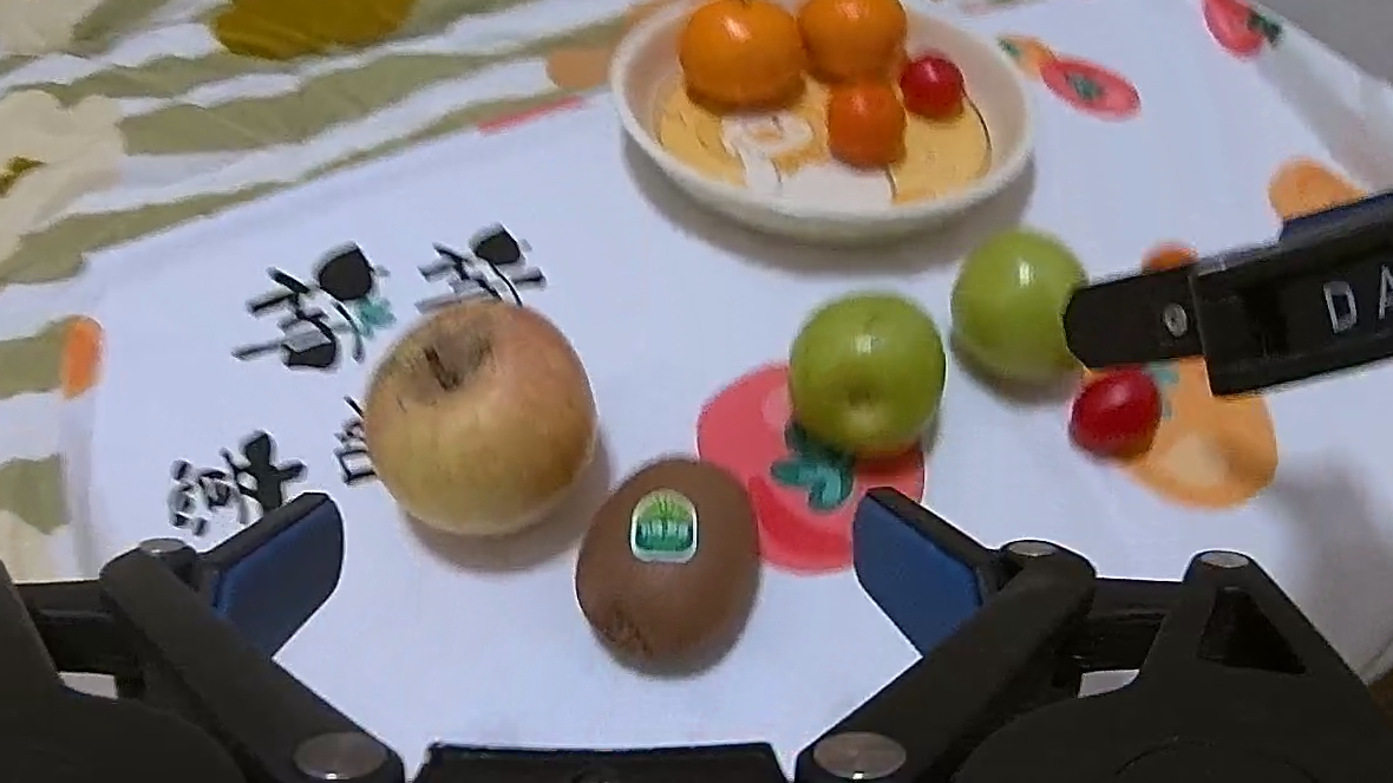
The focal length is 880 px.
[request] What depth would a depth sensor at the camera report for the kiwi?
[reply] The depth is 227 mm.
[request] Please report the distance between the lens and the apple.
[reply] Close to 238 mm.
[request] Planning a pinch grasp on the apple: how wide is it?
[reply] Somewhere near 70 mm.
